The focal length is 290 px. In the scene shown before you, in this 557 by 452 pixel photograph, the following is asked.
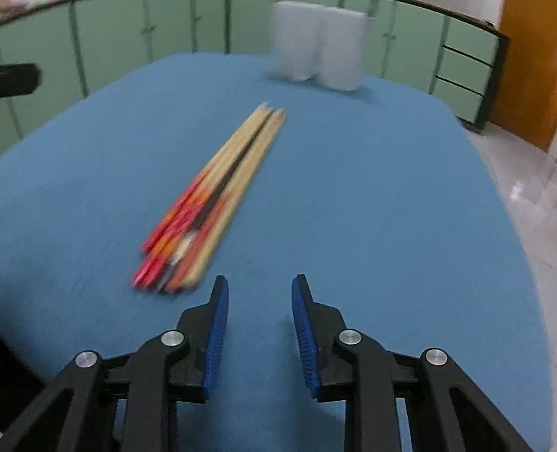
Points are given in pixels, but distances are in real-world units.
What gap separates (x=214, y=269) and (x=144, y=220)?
0.214 feet

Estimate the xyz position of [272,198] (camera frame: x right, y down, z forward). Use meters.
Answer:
(-0.005, -0.020, 0.207)

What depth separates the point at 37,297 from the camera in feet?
0.418

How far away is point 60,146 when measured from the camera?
0.814 ft

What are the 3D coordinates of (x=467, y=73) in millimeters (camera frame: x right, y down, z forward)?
(1303, -995, 1446)

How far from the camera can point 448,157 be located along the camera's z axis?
28.3cm

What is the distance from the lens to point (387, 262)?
17.3 centimetres

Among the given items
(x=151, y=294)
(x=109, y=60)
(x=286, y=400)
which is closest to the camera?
(x=286, y=400)

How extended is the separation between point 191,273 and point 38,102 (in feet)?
4.893

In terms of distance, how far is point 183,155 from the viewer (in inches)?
9.39

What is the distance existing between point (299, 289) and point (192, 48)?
7.195 feet

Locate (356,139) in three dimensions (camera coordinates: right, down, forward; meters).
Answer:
(0.082, -0.089, 0.284)

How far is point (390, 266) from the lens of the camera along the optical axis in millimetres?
170

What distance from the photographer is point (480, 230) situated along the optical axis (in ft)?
0.662

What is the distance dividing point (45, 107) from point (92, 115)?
1.210 meters

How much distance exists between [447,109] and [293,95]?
0.284 metres

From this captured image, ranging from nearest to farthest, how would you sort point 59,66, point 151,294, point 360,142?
point 151,294
point 360,142
point 59,66

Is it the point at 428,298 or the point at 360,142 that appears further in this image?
the point at 360,142

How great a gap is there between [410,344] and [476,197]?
0.596 ft

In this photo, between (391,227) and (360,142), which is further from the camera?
(360,142)

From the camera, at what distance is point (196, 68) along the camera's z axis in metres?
0.442

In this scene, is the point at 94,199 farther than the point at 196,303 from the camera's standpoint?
Yes

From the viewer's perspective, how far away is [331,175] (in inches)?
9.15
